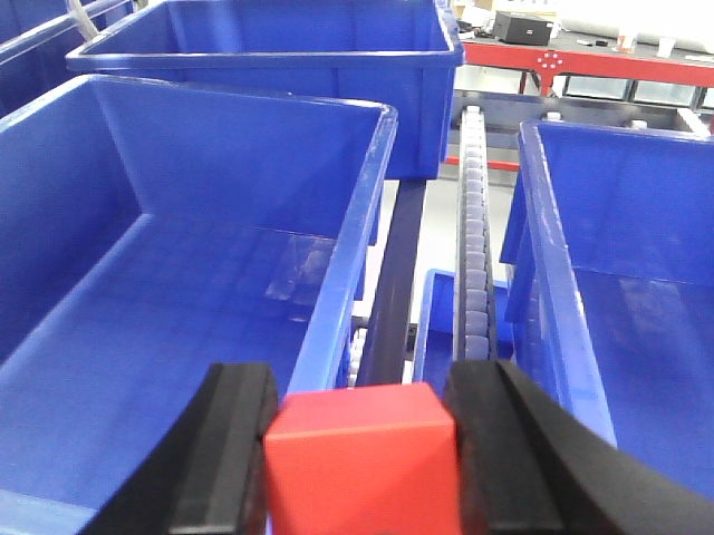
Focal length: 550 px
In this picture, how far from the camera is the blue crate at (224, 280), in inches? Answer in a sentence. The distance from the camera to the blue crate at (224, 280) is 23.2 in.
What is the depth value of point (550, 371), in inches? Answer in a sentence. The image puts point (550, 371) at a depth of 13.3 in.
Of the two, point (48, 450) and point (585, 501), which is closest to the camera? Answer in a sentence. Of point (48, 450) and point (585, 501), the lower depth value goes to point (585, 501).
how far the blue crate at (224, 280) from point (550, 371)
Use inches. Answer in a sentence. The blue crate at (224, 280) and point (550, 371) are 14.2 in apart.
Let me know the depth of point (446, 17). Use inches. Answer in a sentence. Looking through the camera, point (446, 17) is about 30.2 in away.
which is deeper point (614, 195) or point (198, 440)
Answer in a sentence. Given point (614, 195) and point (198, 440), the farther one from the lens is point (614, 195).
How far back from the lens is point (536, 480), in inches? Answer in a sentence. From the viewpoint of this photo, point (536, 480) is 3.0 in away.
